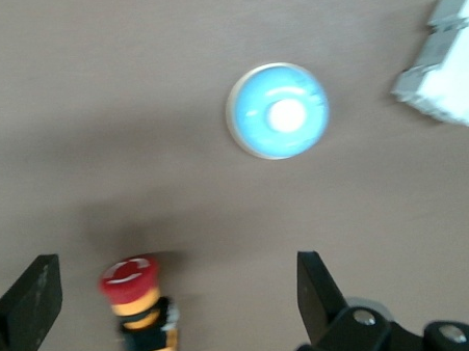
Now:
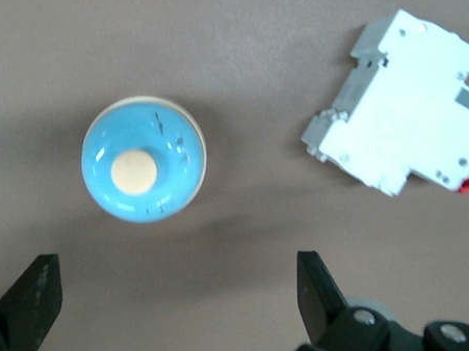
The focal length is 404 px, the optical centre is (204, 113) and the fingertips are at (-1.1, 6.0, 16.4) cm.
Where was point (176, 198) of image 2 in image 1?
[314, 135]
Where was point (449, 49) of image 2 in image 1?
out of view
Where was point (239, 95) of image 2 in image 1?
[344, 59]
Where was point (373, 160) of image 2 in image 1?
[462, 97]
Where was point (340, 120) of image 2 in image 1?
[433, 70]
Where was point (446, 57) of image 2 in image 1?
out of view
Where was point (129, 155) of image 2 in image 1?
[283, 103]
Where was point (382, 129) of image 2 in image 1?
[465, 74]
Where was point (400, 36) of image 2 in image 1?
out of view
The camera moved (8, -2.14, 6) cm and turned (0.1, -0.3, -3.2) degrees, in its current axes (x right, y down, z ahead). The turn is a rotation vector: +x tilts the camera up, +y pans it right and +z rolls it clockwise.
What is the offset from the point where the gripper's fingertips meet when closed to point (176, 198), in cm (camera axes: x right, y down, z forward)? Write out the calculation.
In image 1: (314, 135)
Lens distortion: small
With the camera's turn undone = (314, 135) rotated by (-0.1, 0.3, 3.2) degrees = (315, 142)
Parallax in x = 315 - 176 = 139 px
Pixels from centre = 315 - 204 = 111 px
Depth = (focal length · move right - pixels from centre · move ahead) / parallax = (404 · 8 - 111 · 6) / 139 = (3232 - 666) / 139 = 2566 / 139 = 18.5 cm
Right of the camera = (x - centre x) · depth / focal length = (176 - 204) · 18.5 / 404 = -1.3 cm
Down from the camera = (y - centre y) · depth / focal length = (198 - 113) · 18.5 / 404 = 3.9 cm
From the fingertips = (right, down, depth) - fingertips = (-1.3, 3.9, 18.5) - (-1.1, 6.0, 16.4) = (-0.2, -2.1, 2.1) cm
Between the fingers? no
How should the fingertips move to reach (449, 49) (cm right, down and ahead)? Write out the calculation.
In image 1: out of view, so can't triangulate
Depth by eye ≈ 17.8 cm
Right of the camera = (x - centre x) · depth / focal length = (449 - 204) · 17.8 / 404 = 10.8 cm
Down from the camera = (y - centre y) · depth / focal length = (49 - 113) · 17.8 / 404 = -2.8 cm
From the fingertips = (right, down, depth) - fingertips = (10.8, -2.8, 17.8) - (-1.1, 6.0, 16.4) = (11.9, -8.8, 1.4) cm
Between the fingers? no
